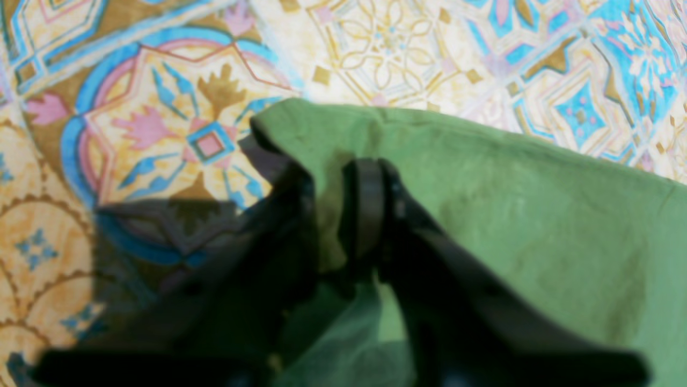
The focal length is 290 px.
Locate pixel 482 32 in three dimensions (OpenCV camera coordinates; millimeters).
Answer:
(69, -85, 150)

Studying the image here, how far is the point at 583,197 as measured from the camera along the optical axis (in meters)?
0.15

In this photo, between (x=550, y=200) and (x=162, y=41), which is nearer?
(x=162, y=41)

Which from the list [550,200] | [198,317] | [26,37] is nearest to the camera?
[198,317]

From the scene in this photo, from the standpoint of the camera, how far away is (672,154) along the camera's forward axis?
7.35 inches

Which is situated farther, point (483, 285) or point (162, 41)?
point (162, 41)

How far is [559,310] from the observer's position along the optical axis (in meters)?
0.14

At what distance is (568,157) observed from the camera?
14.8cm

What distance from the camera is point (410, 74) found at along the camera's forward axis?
0.14 m

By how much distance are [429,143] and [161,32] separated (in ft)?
0.37

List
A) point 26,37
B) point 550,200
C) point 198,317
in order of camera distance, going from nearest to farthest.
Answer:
point 198,317
point 26,37
point 550,200

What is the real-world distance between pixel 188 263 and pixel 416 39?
0.452 feet

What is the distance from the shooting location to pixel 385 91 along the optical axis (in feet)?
0.43

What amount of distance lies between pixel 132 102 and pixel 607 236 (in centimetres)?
22.2

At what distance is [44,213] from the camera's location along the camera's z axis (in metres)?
0.09

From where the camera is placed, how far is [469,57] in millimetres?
146

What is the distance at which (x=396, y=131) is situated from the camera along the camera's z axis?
0.12 m

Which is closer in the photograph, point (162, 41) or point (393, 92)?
point (162, 41)

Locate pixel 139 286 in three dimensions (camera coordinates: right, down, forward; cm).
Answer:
(-7.2, 3.1, 9.9)

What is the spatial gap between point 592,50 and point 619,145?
59mm

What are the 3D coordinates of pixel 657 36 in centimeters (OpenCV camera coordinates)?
(20.8, -10.8, 19.2)

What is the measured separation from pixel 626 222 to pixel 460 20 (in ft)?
0.45

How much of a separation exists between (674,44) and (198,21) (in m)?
0.30
